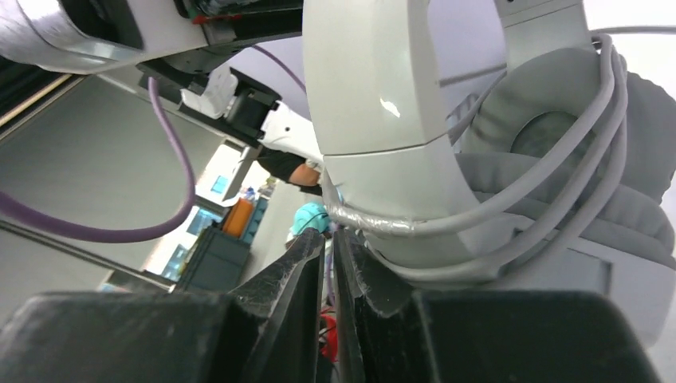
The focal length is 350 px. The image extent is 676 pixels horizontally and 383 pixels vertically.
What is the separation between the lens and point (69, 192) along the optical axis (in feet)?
8.33

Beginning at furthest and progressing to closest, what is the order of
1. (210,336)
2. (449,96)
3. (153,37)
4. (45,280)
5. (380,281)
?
(45,280) > (449,96) > (153,37) > (380,281) > (210,336)

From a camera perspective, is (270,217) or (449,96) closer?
(449,96)

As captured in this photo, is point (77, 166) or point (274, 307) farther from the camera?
point (77, 166)

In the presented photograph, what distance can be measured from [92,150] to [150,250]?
0.91m

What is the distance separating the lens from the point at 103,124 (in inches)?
110.43

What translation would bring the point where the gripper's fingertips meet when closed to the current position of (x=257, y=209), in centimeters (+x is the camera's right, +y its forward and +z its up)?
(-64.5, 271.5, -13.4)

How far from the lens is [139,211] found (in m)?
2.64

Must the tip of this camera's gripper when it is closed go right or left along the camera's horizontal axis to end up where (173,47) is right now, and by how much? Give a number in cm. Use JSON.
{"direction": "left", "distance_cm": 6.0}

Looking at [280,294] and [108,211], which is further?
[108,211]

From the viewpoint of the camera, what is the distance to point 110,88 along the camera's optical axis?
293.0cm

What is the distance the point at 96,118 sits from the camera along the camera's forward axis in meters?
2.81

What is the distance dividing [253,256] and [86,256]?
1230 millimetres

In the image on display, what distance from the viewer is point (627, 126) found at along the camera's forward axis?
5.62 inches

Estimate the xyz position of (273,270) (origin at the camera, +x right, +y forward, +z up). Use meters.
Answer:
(-0.017, 0.093, -0.021)

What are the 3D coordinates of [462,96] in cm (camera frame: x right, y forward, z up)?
(26.4, 71.4, 19.5)

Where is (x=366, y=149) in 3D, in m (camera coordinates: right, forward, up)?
(0.008, 0.090, 0.011)

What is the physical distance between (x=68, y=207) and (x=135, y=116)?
2.950 feet

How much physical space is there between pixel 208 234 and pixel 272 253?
0.50 meters

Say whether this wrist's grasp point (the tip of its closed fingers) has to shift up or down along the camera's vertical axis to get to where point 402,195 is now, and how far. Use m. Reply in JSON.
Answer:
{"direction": "up", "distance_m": 0.017}

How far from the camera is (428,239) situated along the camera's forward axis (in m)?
0.09

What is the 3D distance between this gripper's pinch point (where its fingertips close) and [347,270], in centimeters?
5.4

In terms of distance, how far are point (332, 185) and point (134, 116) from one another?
334.5 cm

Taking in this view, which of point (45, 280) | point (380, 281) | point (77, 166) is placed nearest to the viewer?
point (380, 281)

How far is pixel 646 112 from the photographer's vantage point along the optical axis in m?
0.14

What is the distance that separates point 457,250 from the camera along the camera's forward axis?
9.4 cm

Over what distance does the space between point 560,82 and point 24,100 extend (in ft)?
11.77
